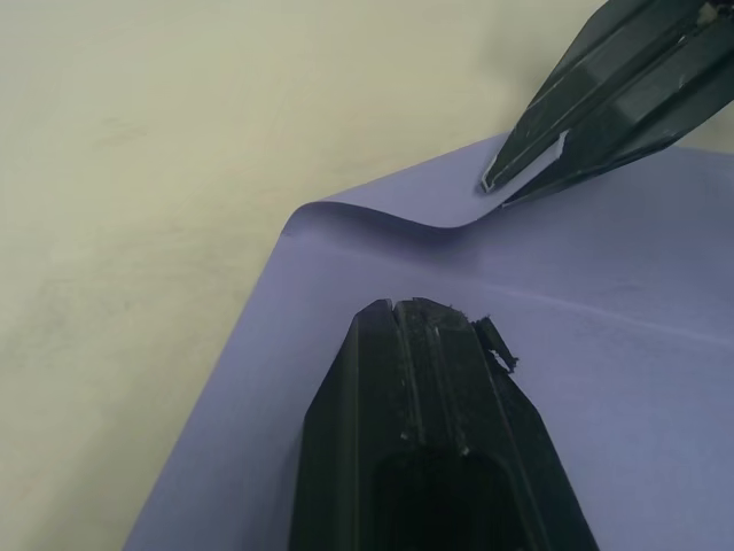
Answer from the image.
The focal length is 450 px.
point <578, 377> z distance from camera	9.6 cm
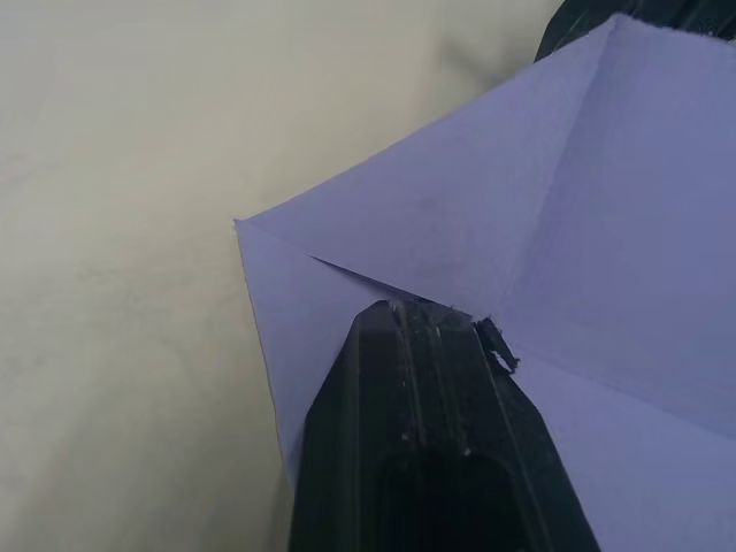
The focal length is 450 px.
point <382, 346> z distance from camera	6.8 cm
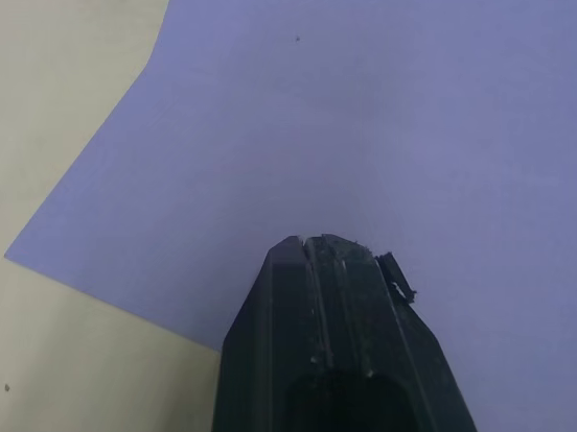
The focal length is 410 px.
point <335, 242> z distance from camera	8.2 cm
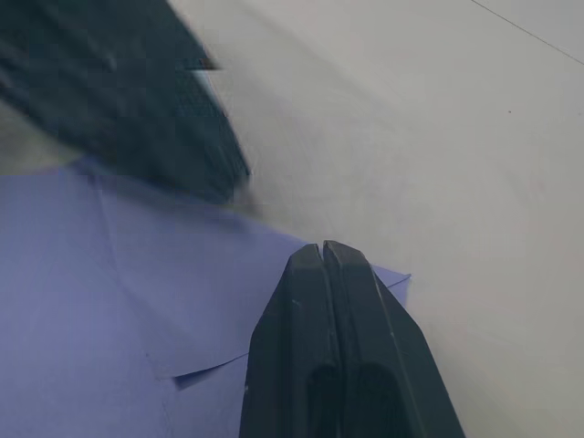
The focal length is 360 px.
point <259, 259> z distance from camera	9.8 cm
